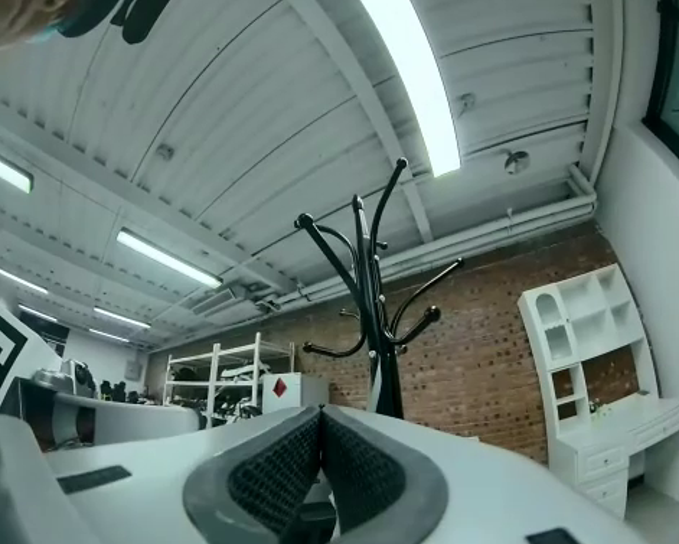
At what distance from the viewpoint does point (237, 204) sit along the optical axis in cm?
192.2

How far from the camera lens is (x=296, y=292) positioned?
8.814 feet

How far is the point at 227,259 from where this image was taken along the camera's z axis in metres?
2.314

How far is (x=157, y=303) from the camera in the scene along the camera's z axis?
3461mm

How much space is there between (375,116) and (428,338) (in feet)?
6.417

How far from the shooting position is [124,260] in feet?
7.688

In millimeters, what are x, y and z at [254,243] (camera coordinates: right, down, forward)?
(-987, -352, 2430)

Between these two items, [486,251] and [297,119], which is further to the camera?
[486,251]

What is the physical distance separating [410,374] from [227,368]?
9.196 feet

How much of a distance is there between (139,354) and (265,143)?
6767mm

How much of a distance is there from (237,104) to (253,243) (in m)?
1.504

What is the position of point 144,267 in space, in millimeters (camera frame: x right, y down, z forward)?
(-2909, -146, 2561)

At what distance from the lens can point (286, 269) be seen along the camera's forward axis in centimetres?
293.5

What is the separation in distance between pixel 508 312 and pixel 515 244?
749 millimetres

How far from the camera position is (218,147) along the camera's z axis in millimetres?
1432

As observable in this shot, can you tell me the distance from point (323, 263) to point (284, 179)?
1321 mm

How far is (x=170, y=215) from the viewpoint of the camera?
1.775m

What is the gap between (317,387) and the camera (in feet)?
6.913

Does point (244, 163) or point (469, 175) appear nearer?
point (244, 163)

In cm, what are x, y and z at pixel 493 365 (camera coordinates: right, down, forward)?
(142.6, 80.9, 166.0)

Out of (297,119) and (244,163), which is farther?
(244,163)

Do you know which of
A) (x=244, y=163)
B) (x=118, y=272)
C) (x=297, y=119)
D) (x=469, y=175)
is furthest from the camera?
(x=118, y=272)

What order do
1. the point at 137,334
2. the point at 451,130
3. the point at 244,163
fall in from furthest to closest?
the point at 137,334
the point at 244,163
the point at 451,130
